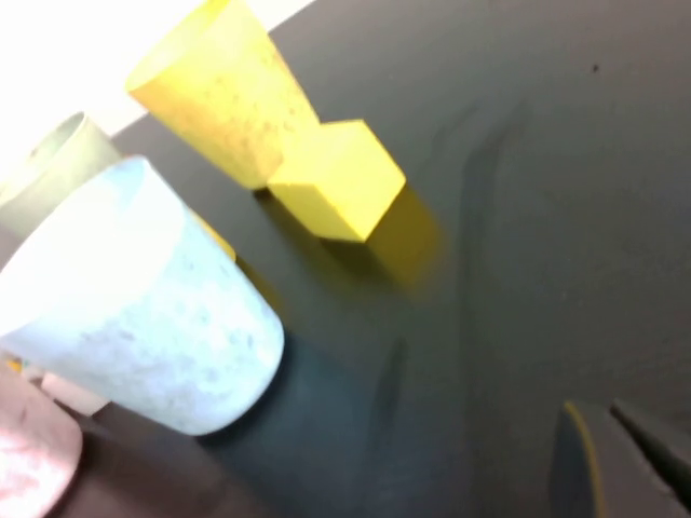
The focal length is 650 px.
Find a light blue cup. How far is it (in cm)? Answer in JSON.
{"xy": [141, 302], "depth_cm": 19.3}
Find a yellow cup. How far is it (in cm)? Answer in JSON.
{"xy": [221, 93], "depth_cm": 31.1}
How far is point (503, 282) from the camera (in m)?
0.200
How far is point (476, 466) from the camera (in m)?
0.166
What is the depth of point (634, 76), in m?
0.224
